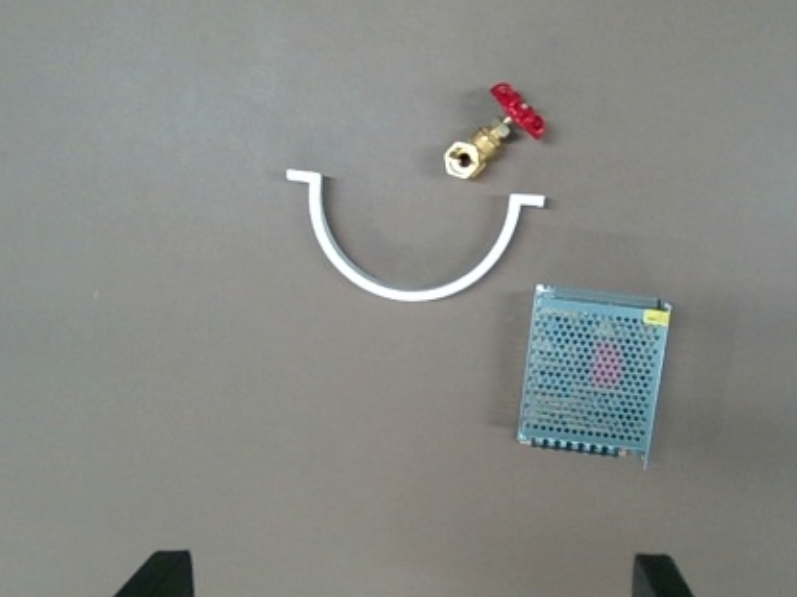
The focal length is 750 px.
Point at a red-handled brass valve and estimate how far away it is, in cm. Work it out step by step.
Location: (467, 160)
Opposite edges: (453, 175), (526, 102)
Size in pixels = √((526 − 453)² + (175 − 102)²) = 103 px
True size ≈ 7.5 cm
Distance from the camera = focal length × true size / size in pixels = 750 × 7.5 / 103 = 54.6 cm
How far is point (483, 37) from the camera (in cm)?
56.8
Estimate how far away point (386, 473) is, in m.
0.622
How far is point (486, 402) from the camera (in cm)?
60.9
